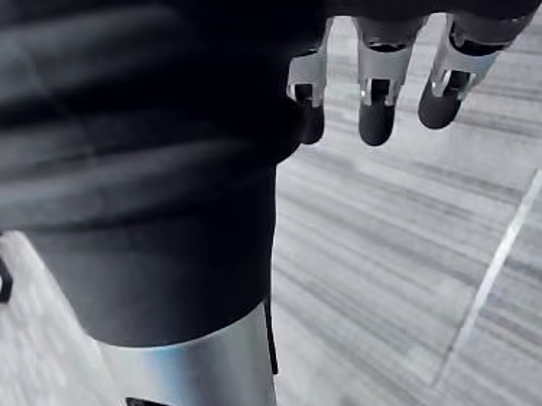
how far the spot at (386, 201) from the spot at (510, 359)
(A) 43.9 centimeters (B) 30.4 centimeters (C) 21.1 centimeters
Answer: B
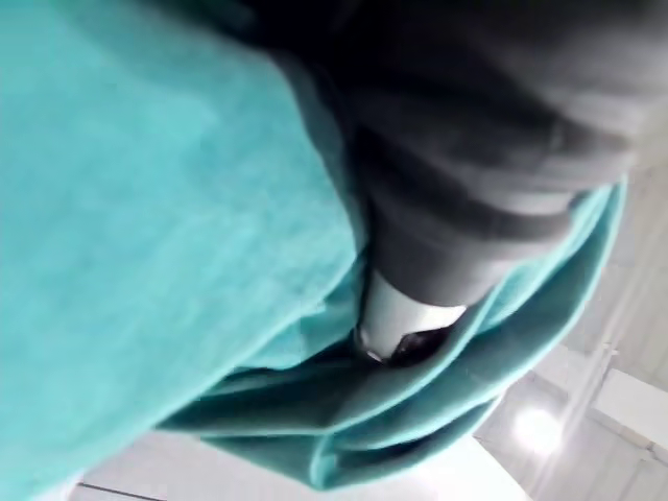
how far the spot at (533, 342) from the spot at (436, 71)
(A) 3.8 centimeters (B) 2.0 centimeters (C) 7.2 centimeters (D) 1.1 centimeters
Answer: C
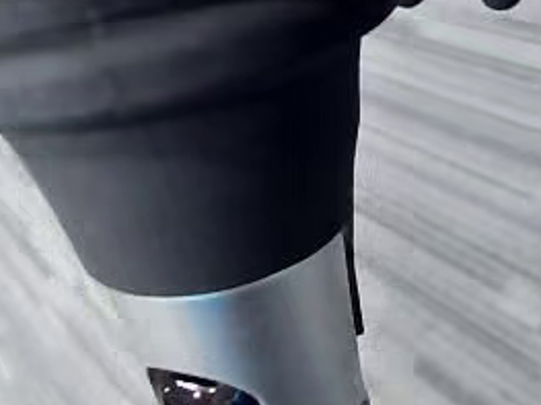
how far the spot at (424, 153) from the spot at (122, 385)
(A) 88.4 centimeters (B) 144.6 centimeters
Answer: A
